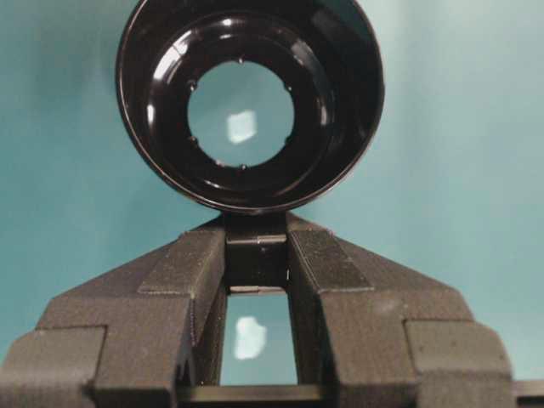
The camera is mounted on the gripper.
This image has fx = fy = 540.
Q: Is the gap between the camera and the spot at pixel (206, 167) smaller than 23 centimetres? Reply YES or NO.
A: YES
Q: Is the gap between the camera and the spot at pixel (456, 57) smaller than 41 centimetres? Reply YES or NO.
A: YES
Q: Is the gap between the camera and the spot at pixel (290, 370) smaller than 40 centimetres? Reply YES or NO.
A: YES
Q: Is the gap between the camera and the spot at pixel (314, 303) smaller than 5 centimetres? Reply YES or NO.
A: NO
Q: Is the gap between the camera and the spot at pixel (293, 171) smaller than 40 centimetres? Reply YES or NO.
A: YES
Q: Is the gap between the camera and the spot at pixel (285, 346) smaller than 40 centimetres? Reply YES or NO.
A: YES
